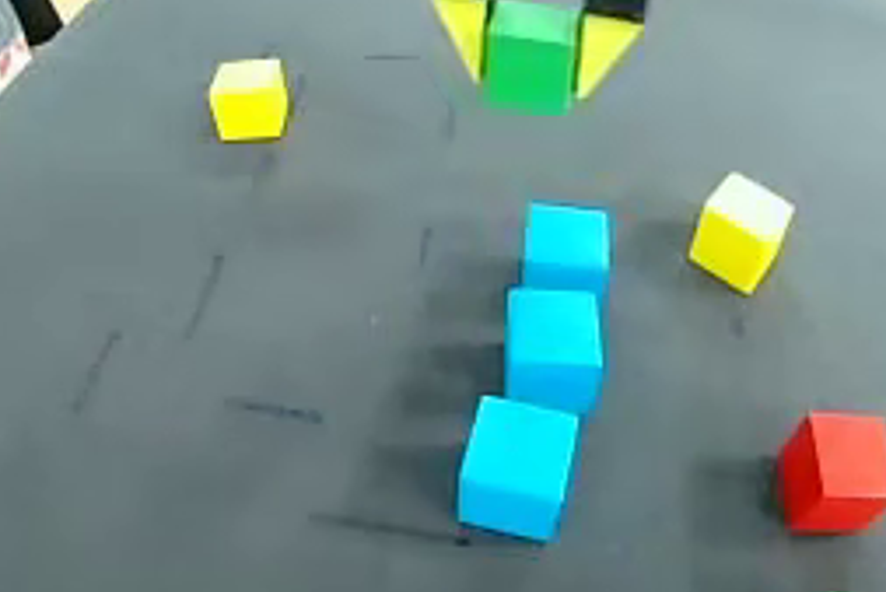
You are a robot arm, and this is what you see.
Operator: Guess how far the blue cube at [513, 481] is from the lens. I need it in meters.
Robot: 0.202 meters.
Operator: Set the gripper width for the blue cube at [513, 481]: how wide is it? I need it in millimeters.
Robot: 31 millimeters.
